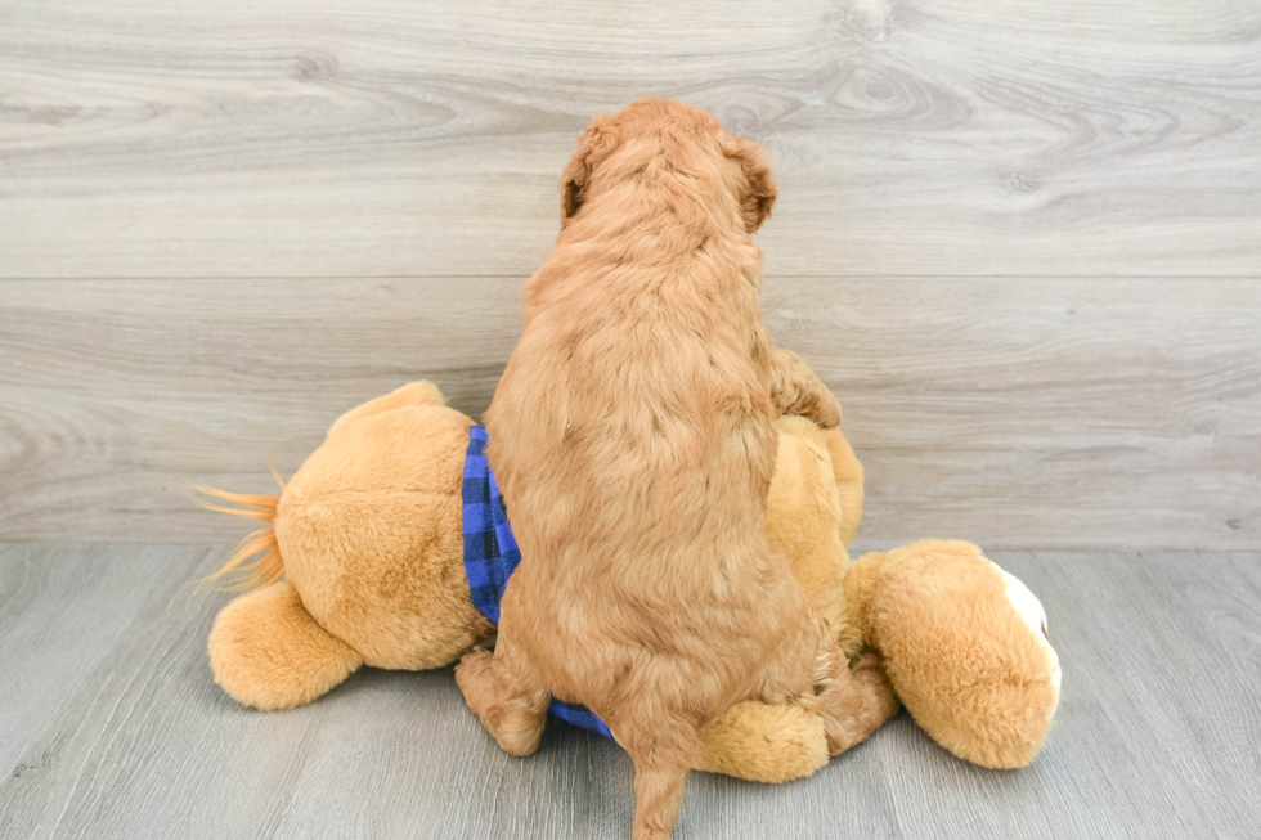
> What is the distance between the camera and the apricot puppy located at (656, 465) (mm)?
453 mm.
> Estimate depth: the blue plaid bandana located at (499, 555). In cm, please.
55.4 cm.
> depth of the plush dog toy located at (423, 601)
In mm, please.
569 mm.
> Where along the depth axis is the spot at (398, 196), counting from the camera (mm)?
625 mm.
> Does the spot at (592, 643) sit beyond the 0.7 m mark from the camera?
No.
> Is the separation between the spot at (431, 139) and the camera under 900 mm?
Yes.
